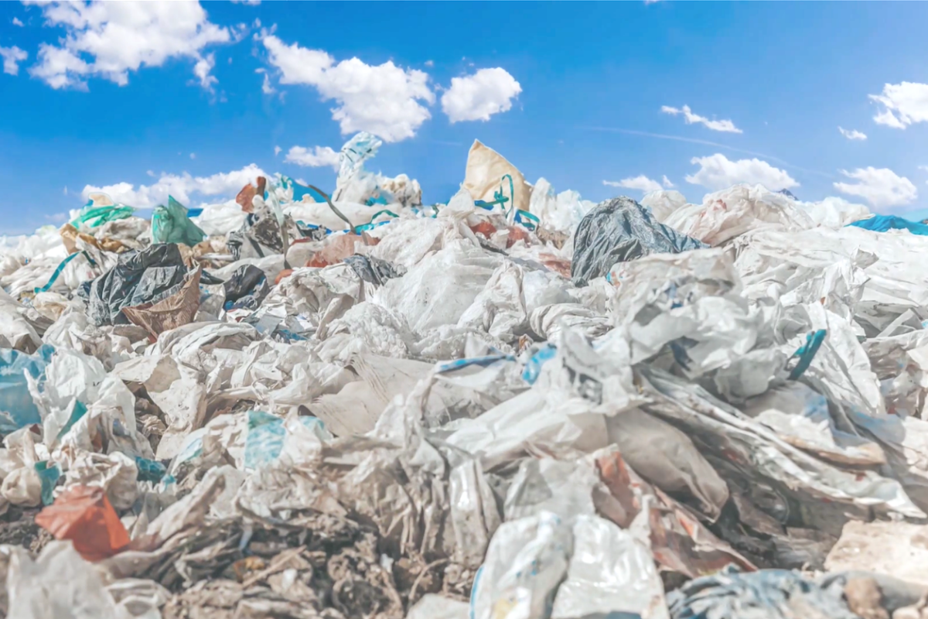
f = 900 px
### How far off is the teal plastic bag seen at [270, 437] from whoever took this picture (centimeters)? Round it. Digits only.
203

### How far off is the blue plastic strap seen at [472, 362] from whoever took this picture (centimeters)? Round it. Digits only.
205

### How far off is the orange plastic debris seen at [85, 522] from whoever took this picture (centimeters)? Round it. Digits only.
177

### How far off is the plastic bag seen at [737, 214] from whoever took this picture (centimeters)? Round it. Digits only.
345

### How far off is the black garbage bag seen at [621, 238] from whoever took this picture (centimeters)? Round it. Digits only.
324

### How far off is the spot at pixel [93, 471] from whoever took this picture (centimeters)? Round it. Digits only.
204

